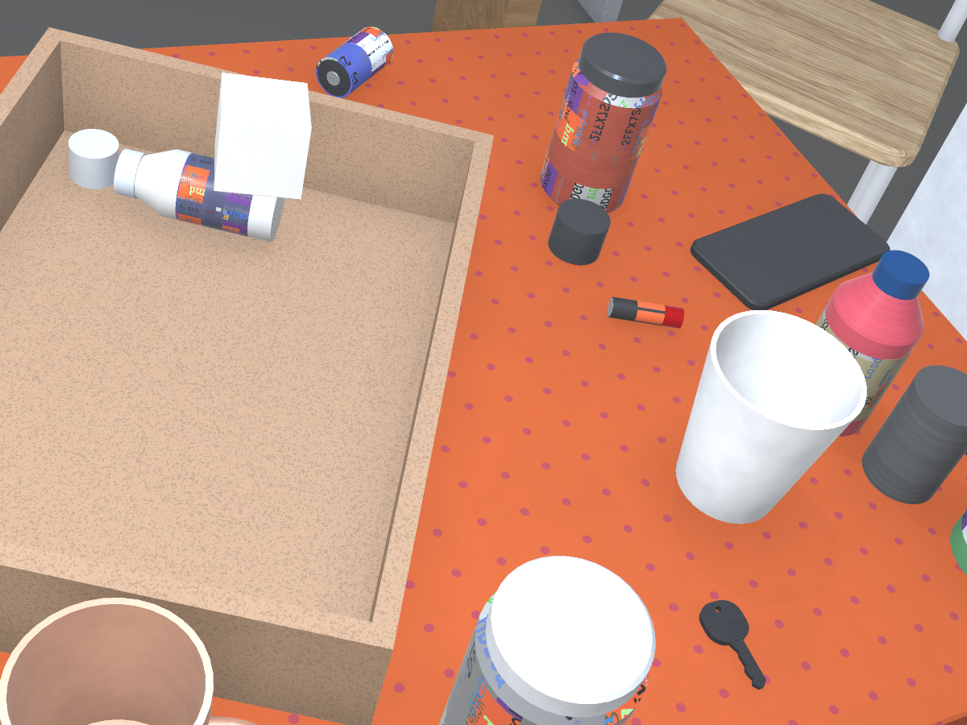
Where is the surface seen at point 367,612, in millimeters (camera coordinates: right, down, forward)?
(-60, 129, 640)

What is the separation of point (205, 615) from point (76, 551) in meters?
0.121

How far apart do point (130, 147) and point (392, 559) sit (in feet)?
1.374

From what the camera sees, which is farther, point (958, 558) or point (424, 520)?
point (958, 558)

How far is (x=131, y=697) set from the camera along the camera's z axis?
0.558 metres

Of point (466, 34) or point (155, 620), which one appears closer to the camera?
point (155, 620)

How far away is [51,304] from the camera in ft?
2.434

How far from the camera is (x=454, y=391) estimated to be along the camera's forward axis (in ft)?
2.507

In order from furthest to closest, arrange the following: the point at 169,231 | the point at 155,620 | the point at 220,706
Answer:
the point at 169,231, the point at 220,706, the point at 155,620

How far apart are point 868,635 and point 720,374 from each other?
0.576 ft

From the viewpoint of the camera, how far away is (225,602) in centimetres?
54.5

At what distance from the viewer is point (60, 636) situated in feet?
1.652

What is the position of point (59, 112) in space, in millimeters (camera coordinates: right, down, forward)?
(-286, -169, 834)

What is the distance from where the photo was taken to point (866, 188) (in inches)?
70.45

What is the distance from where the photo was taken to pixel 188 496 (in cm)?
66.7

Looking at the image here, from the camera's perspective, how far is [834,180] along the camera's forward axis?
8.152 feet

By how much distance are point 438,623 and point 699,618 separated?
0.482ft
